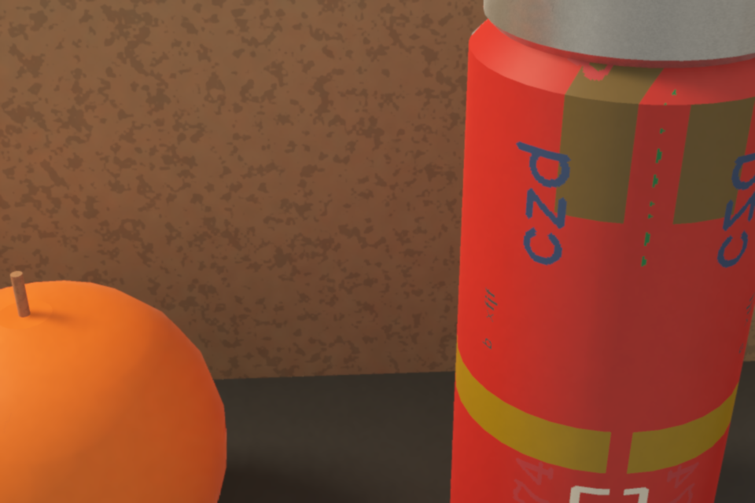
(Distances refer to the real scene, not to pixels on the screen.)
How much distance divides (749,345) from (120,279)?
0.662ft

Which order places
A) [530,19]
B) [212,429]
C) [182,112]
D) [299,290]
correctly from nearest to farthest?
1. [530,19]
2. [212,429]
3. [182,112]
4. [299,290]

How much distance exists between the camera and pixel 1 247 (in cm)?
30.2

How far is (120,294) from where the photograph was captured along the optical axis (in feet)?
0.796

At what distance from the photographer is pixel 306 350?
12.81 inches

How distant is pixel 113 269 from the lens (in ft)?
1.009

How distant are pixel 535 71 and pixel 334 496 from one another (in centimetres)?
14.5

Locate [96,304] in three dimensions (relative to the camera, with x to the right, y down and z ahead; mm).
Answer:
(-63, 12, 231)

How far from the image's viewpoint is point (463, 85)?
0.285 m

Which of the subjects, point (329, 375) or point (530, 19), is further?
point (329, 375)

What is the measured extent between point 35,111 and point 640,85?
17.5 centimetres

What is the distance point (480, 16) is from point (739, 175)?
0.359 feet

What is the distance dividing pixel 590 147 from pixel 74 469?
0.119m

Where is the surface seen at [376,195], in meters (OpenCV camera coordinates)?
(0.000, -0.016, 0.300)

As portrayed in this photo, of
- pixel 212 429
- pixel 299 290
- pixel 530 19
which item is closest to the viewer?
pixel 530 19

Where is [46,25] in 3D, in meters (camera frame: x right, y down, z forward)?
(-0.087, -0.060, 0.271)

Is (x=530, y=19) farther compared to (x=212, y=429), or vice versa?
(x=212, y=429)

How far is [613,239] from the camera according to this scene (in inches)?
7.43

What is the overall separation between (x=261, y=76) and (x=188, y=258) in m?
0.062

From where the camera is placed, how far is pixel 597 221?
0.188m

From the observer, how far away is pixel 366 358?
1.077 feet

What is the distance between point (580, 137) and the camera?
18.2cm
